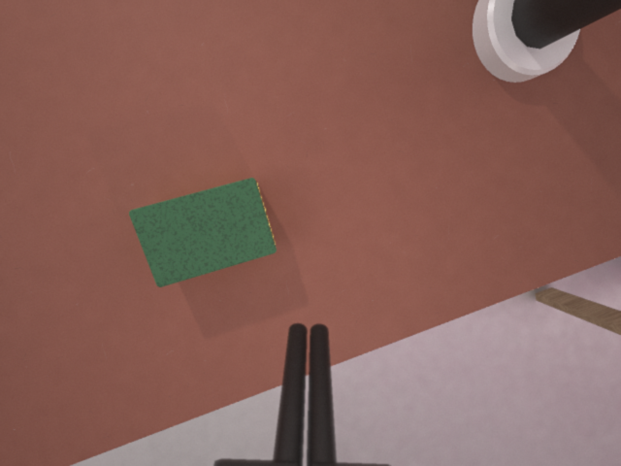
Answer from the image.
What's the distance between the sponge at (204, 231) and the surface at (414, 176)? About 18.6 centimetres
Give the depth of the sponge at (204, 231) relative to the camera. About 20.4 centimetres
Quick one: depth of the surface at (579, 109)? About 27.8 centimetres
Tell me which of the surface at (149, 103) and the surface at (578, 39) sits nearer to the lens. The surface at (149, 103)
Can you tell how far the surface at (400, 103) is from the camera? About 25.0 centimetres
